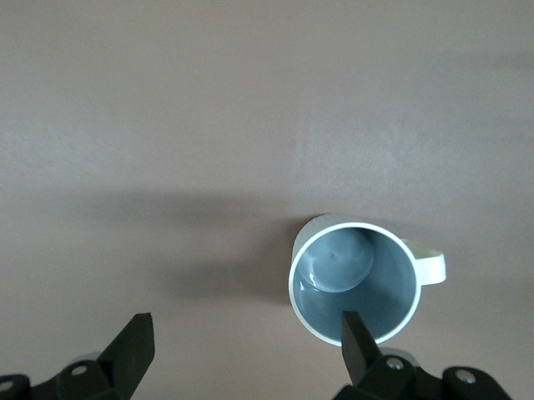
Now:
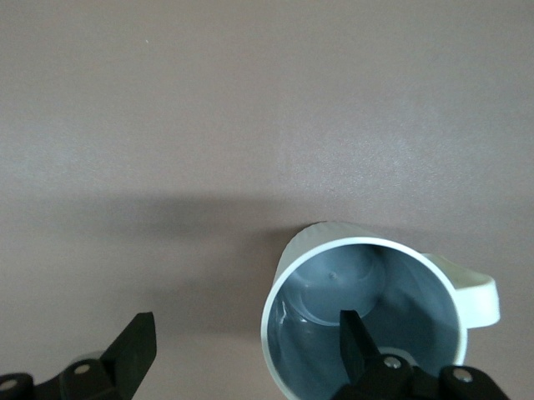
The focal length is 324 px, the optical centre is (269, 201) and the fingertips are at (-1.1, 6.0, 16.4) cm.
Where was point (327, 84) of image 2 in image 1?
[334, 109]
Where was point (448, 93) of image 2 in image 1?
[425, 119]
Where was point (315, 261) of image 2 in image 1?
[321, 241]
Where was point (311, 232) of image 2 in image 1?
[318, 220]
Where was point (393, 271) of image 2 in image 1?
[379, 251]
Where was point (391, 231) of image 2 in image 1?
[379, 222]
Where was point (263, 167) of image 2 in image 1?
[283, 170]
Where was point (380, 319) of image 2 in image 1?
[366, 289]
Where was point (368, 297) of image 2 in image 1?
[360, 273]
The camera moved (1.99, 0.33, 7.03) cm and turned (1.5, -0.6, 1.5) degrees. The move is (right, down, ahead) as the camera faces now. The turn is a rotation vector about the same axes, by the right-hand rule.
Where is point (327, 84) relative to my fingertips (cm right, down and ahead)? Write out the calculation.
Match in image 1: (334, 109)
Lens distortion: small
Corrected for the turn = (334, 109) rotated by (-1.5, 0.6, -1.5) degrees = (335, 116)
Disparity in y = 116 − 84 = 32 px
Pixels from centre = 116 − 201 = -85 px
Depth = (focal length × move down − pixels from centre × move ahead) / disparity = (324 × 0.33 − (-85) × 7.03) / 32 = (106.92 − (-597.55)) / 32 = 704.47 / 32 = 22.0 cm
Right of the camera = (x − centre x) × depth / focal length = (327 − 269) × 22.0 / 324 = 3.9 cm
Down from the camera = (y − centre y) × depth / focal length = (84 − 201) × 22.0 / 324 = -7.9 cm
From the fingertips = (right, down, depth) − fingertips = (3.9, -7.9, 22.0) − (-1.1, 6.0, 16.4) = (5.0, -13.9, 5.6) cm
Between the fingers? no
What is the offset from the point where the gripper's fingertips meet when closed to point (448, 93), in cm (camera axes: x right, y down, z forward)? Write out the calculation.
Match in image 1: (425, 119)
Lens distortion: small
Corrected for the turn = (425, 119) rotated by (-1.5, 0.6, -1.5) degrees = (426, 123)
Disparity in y = 123 − 93 = 30 px
Pixels from centre = 123 − 201 = -78 px
Depth = (focal length × move down − pixels from centre × move ahead) / disparity = (324 × 0.33 − (-78) × 7.03) / 30 = (106.92 − (-548.34)) / 30 = 655.26 / 30 = 21.8 cm
Right of the camera ≈ 12.2 cm
Down from the camera ≈ -7.3 cm
From the fingertips = (right, down, depth) − fingertips = (12.2, -7.3, 21.8) − (-1.1, 6.0, 16.4) = (13.3, -13.3, 5.4) cm
Between the fingers? no
